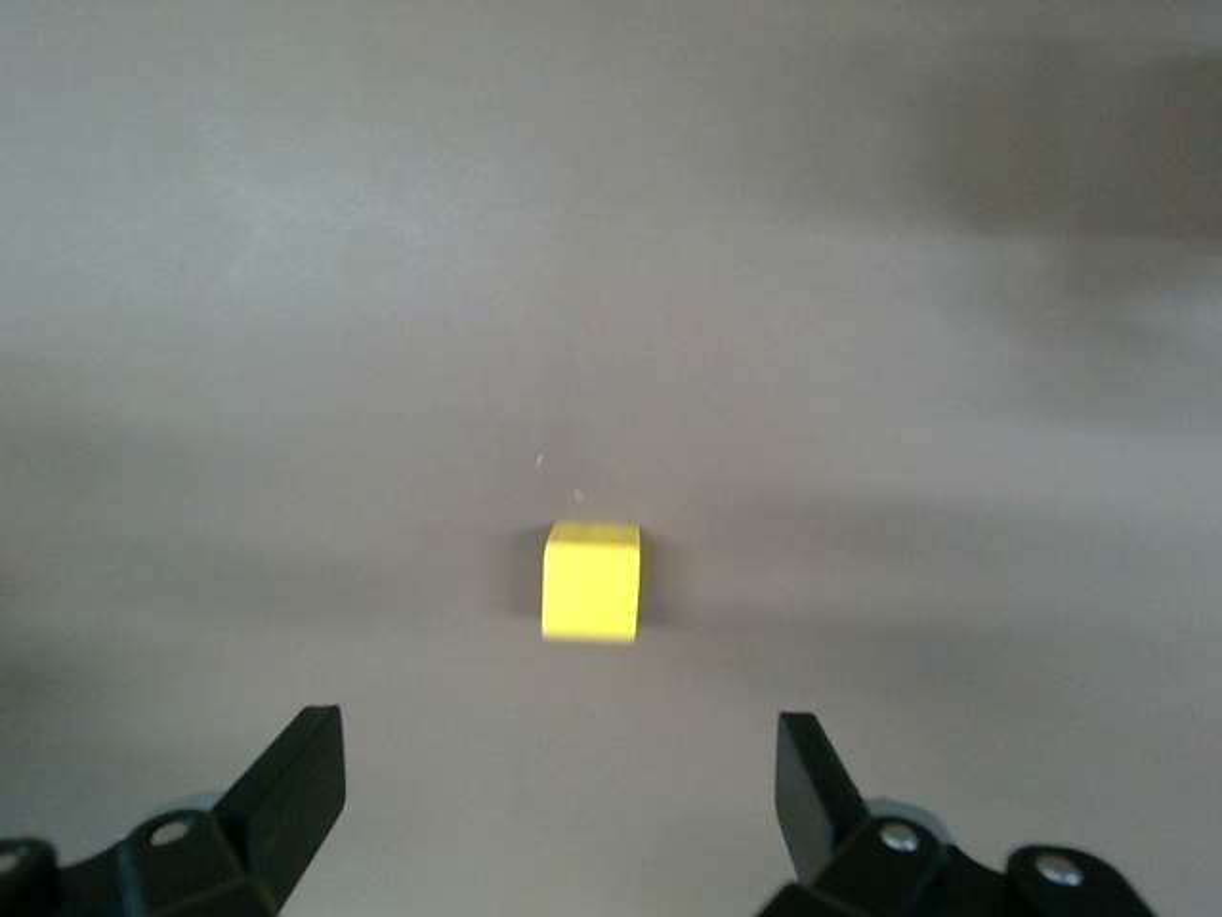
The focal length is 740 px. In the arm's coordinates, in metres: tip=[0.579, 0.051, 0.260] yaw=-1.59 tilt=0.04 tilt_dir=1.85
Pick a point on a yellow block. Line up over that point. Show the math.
Yellow block: pixel (592, 558)
Spot straight below the gripper: (610, 506)
Gap right in the picture ≈ -0.007 m
Gap up in the picture ≈ -0.017 m
Picture right, in the arm's axes = (cos(yaw), sin(yaw)) = (cos(-1.59), sin(-1.59)) = (-0.019, -1.000)
Picture up, in the arm's axes = (-sin(yaw), cos(yaw)) = (1.000, -0.019)
Move = gap right * picture right + gap up * picture up = -0.007 * (-0.019, -1.000) + (-0.017) * (1.000, -0.019) = (-0.017, 0.007) m
Goal = tip + move = (0.579, 0.051) + (-0.017, 0.007) = (0.562, 0.058) m
Length of the move = sqrt((-0.017)^2 + 0.007^2) = 0.018 m
Lined up already (within 0.02 m)? 0.018 < 0.02, so yes
